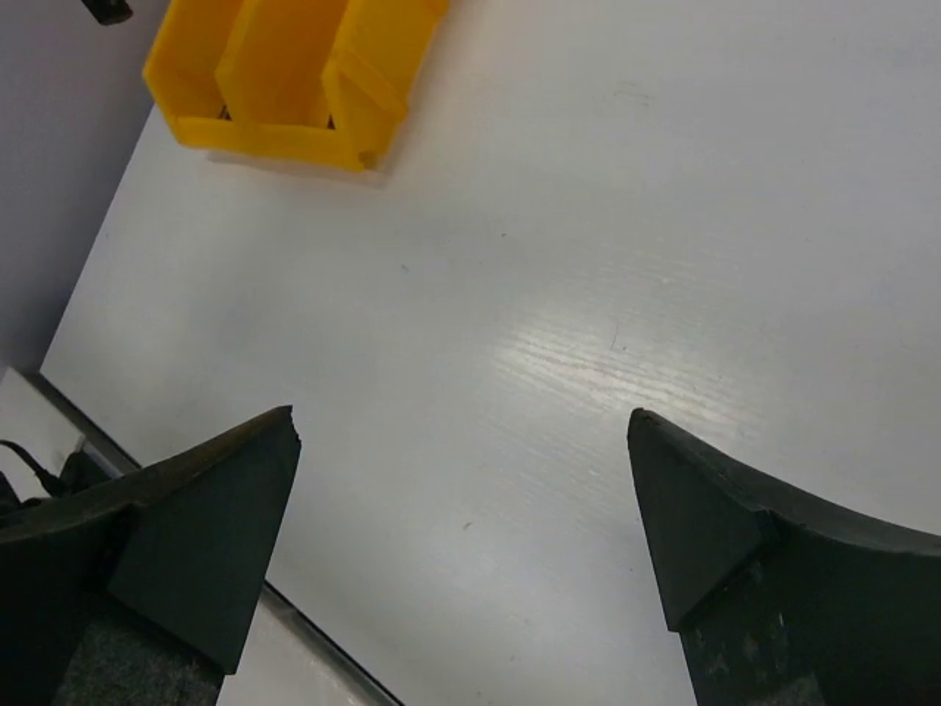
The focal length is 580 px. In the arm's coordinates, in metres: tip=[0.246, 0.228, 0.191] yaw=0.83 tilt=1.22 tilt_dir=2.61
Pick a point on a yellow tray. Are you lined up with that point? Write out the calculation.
Yellow tray: pixel (280, 74)
Where the gripper would land if it went straight down: (646, 470)
Gap right in the image ≈ -0.256 m
Gap up in the image ≈ 0.321 m
Image right, in the arm's axes = (cos(yaw), sin(yaw)) = (cos(0.83), sin(0.83)) = (0.675, 0.738)
Image up, in the arm's axes = (-sin(yaw), cos(yaw)) = (-0.738, 0.675)
Move = gap right × image right + gap up × image up = -0.256 × (0.675, 0.738) + 0.321 × (-0.738, 0.675) = (-0.410, 0.028) m
Goal = tip + move = (0.246, 0.228) + (-0.410, 0.028) = (-0.164, 0.256) m
Length of the move = √((-0.410)² + 0.028²) = 0.411 m
Lined up (within 0.02 m)? 0.411 ≥ 0.02, so no
